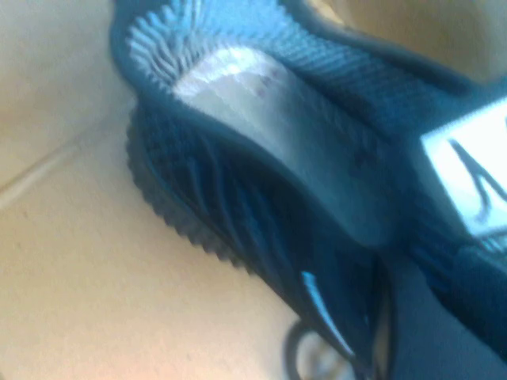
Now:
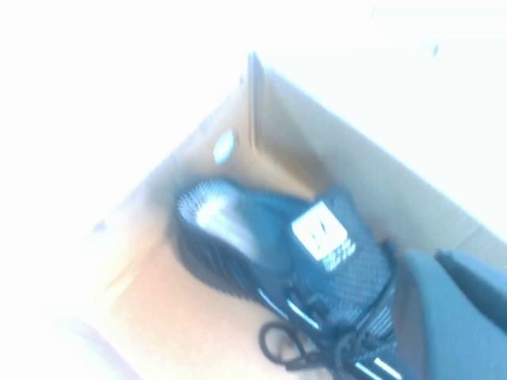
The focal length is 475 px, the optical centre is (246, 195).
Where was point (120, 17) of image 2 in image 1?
out of view
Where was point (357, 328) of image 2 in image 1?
out of view
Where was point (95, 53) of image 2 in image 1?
out of view
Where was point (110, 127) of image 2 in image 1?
out of view
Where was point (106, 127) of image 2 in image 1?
out of view
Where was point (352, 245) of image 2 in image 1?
out of view
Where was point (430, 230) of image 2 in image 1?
out of view
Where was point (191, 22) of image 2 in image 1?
out of view
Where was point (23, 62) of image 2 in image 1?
out of view
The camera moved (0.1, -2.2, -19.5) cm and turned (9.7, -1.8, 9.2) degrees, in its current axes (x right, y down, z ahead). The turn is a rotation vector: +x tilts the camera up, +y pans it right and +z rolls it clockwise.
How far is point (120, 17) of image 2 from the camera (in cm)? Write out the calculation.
Match in image 1: out of view, so can't triangulate
Estimated depth ≈ 50.9 cm
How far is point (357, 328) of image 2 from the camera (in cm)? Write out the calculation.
Match in image 1: out of view, so can't triangulate
Estimated depth ≈ 31.3 cm
